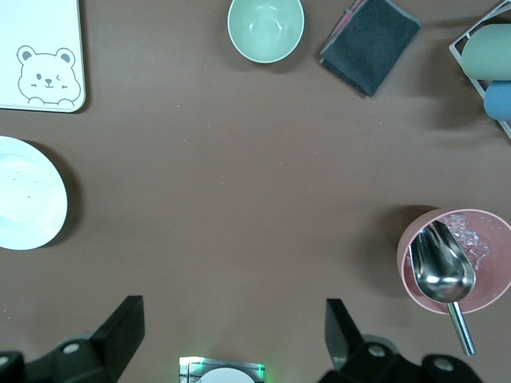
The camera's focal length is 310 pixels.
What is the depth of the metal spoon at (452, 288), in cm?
52.8
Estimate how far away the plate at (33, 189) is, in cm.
62.6
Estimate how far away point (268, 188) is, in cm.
60.2
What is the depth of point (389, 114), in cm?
56.2
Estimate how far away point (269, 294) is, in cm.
65.6
